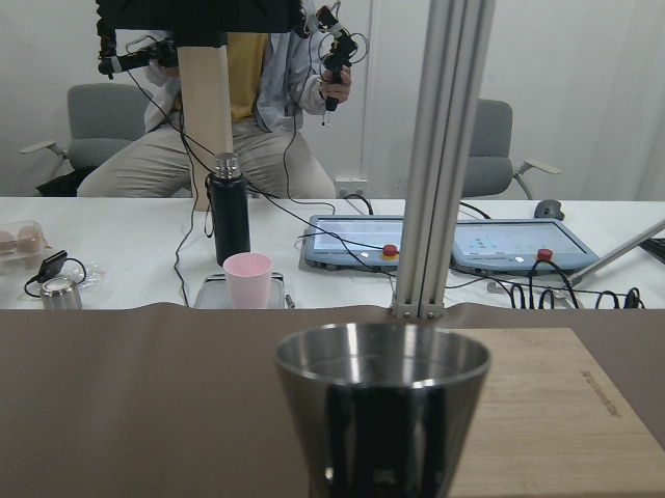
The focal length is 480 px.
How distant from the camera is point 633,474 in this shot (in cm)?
43.1

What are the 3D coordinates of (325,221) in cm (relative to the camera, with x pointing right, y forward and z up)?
(-1.7, 113.1, 7.1)

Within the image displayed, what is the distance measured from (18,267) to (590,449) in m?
1.007

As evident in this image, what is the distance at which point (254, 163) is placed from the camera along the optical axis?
4.840ft

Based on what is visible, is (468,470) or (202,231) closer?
(468,470)

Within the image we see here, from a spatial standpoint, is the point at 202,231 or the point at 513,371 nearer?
the point at 513,371

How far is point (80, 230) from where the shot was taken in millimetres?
1128

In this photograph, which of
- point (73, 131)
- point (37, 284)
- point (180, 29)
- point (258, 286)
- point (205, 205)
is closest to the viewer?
point (258, 286)

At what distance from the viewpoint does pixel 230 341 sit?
0.611 m

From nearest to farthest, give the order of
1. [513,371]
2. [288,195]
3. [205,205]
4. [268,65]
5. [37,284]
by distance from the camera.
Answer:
[513,371] → [37,284] → [205,205] → [288,195] → [268,65]

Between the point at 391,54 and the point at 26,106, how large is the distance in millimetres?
1790

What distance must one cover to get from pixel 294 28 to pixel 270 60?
39.7cm

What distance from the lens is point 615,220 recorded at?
1252 millimetres

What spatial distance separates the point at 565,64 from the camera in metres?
2.393

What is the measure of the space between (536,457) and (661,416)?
17.5 centimetres

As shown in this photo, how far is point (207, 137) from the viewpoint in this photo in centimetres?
116.4

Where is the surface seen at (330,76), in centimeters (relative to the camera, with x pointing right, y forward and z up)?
(-0.6, 125.9, 45.8)

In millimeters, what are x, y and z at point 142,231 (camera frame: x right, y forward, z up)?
(-445, 1131, 47)

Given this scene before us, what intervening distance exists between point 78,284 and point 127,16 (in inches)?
23.17

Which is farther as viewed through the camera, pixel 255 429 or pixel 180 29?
pixel 180 29

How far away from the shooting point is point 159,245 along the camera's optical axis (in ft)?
3.521

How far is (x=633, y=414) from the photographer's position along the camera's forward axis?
1.620 ft

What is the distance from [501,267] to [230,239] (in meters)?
0.540
